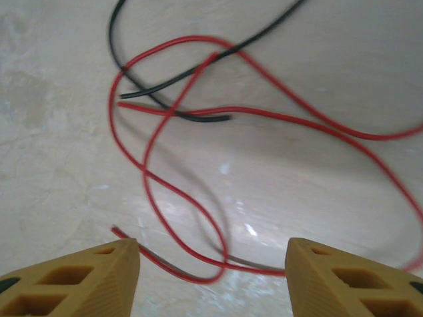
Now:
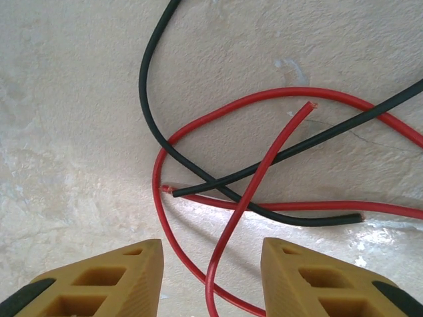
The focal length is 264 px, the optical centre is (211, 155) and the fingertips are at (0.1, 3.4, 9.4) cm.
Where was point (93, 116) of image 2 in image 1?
[74, 48]
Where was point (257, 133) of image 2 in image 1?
[175, 64]
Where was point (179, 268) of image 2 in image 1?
[119, 161]
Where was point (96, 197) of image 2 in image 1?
[67, 108]
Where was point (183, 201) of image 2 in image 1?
[129, 110]
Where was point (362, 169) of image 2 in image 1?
[232, 87]
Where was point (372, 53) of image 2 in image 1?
[237, 19]
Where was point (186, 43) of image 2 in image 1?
[140, 4]
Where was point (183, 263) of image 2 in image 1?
[124, 157]
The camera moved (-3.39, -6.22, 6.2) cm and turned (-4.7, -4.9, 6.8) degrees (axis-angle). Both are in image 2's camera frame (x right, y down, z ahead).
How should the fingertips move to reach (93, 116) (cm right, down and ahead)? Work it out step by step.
In image 1: (74, 48)
Lens distortion: small
Corrected for the turn = (74, 48) rotated by (4.7, 4.9, -6.8) degrees = (85, 43)
Shift in y = 43 − 116 = -73 px
Pixels from centre = 43 − 155 = -112 px
Depth = (focal length × move down − pixels from centre × move ahead) / shift = (264 × (-6.22) − (-112) × 6.2) / (-73) = (-1642.08 − (-694.4)) / (-73) = -947.68 / (-73) = 13.0 cm
Right of the camera = (x − centre x) × depth / focal length = (93 − 211) × 13.0 / 264 = -5.8 cm
Down from the camera = (y − centre y) × depth / focal length = (116 − 155) × 13.0 / 264 = -1.9 cm
From the fingertips = (right, down, depth) − fingertips = (-5.8, -1.9, 13.0) − (0.1, 3.4, 9.4) = (-5.9, -5.3, 3.6) cm
Would closing now pinch that exact spot? no
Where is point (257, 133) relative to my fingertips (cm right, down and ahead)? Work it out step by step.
In image 1: (175, 64)
Lens distortion: small
Corrected for the turn = (175, 64) rotated by (4.7, 4.9, -6.8) degrees = (185, 44)
Shift in y = 44 − 133 = -89 px
Pixels from centre = 44 − 155 = -111 px
Depth = (focal length × move down − pixels from centre × move ahead) / shift = (264 × (-6.22) − (-111) × 6.2) / (-89) = (-1642.08 − (-688.2)) / (-89) = -953.88 / (-89) = 10.7 cm
Right of the camera = (x − centre x) × depth / focal length = (257 − 211) × 10.7 / 264 = 1.9 cm
Down from the camera = (y − centre y) × depth / focal length = (133 − 155) × 10.7 / 264 = -0.9 cm
From the fingertips = (right, down, depth) − fingertips = (1.9, -0.9, 10.7) − (0.1, 3.4, 9.4) = (1.8, -4.3, 1.3) cm
Would closing now pinch that exact spot? no
